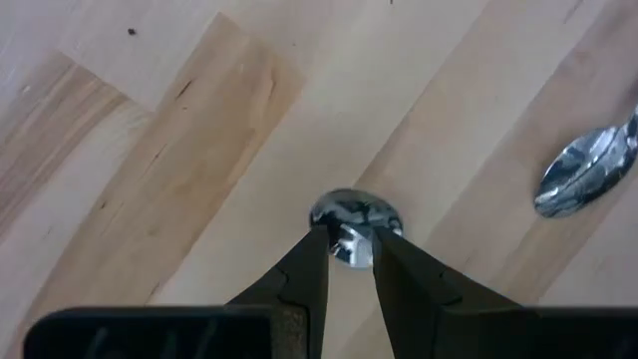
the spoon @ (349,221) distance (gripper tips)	3.0 cm
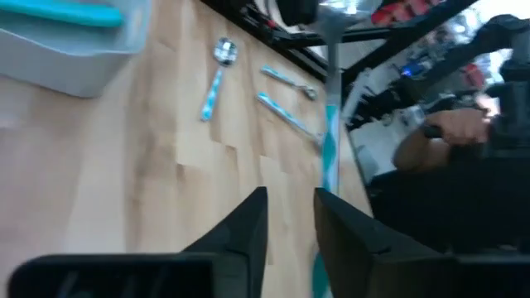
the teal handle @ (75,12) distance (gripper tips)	28.0 cm
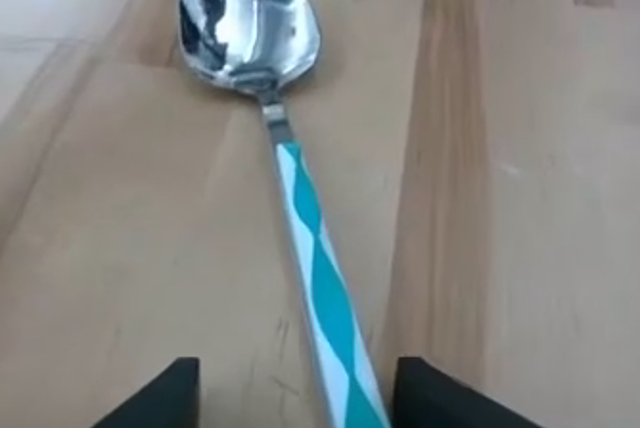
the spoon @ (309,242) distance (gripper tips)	3.1 cm
